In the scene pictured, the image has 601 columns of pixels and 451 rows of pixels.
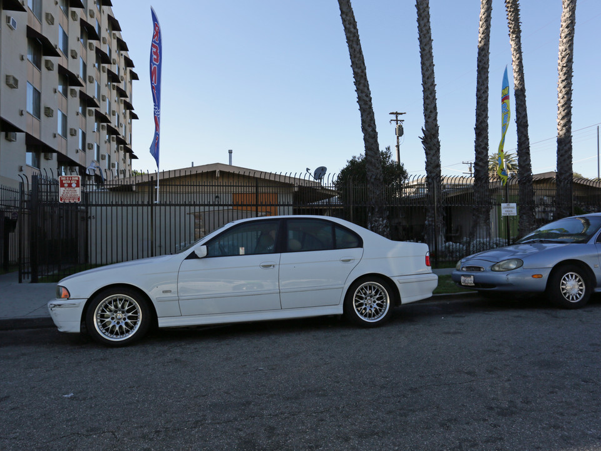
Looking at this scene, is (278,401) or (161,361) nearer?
(278,401)

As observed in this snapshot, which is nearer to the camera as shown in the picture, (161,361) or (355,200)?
(161,361)

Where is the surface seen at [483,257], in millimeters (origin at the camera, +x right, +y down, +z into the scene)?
(2983, 525, 7995)

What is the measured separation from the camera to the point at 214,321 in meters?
5.89

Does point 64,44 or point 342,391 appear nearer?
point 342,391

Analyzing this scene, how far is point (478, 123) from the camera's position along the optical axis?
16365 mm

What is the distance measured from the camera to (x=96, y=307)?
5.64 m

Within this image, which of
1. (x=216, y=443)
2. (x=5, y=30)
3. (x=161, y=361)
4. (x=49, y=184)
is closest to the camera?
(x=216, y=443)

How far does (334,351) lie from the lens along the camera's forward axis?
5.27m

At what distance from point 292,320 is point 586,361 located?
3783 mm

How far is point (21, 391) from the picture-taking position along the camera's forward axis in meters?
4.15

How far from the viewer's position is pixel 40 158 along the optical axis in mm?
24687

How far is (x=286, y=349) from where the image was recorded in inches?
212

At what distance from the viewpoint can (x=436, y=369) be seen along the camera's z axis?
4.49 metres

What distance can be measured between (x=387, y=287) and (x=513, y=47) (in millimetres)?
15046

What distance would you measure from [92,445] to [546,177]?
71.0 ft

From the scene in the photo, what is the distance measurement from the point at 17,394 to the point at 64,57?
28.4 meters

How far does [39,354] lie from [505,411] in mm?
4783

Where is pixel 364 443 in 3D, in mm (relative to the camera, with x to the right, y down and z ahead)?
(394, 1338, 3015)

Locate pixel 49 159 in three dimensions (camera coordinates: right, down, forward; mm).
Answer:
(-13100, -3442, 25750)

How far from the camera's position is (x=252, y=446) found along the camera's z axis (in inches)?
118

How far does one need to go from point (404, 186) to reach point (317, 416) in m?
10.7

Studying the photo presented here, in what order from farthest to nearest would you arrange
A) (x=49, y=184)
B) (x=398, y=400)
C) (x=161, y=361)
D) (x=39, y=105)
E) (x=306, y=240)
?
(x=39, y=105) → (x=49, y=184) → (x=306, y=240) → (x=161, y=361) → (x=398, y=400)
